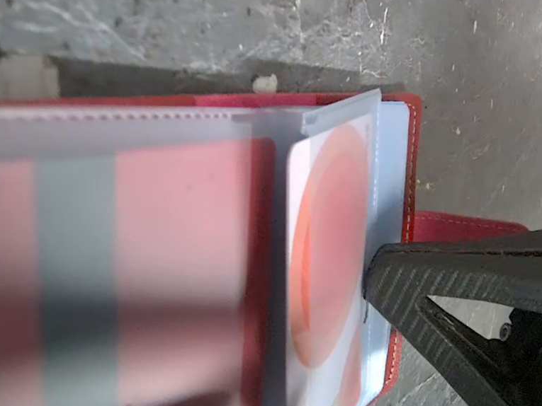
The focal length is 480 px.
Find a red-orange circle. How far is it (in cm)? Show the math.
Position in the image: (329, 229)
Edges: (316, 365), (339, 127)
Apparent span = √((339 − 316)² + (365 − 127)²) = 239 px
Actual span ≈ 5.5 cm
Distance = focal length × actual span / apparent span = 480 × 5.5 / 239 = 11.0 cm
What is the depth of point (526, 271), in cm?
13.2
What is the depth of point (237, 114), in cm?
8.7
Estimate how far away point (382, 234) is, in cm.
14.8
